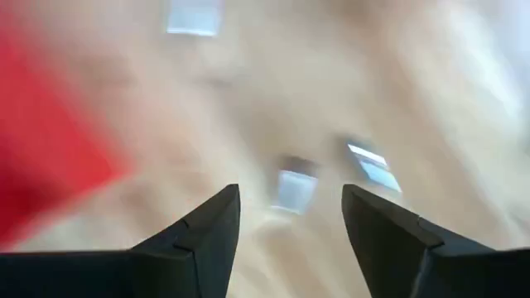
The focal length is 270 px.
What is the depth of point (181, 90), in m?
0.24
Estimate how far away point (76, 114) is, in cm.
25.4
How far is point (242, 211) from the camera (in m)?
0.25
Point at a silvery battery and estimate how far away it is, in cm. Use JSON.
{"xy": [194, 20], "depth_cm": 23.2}
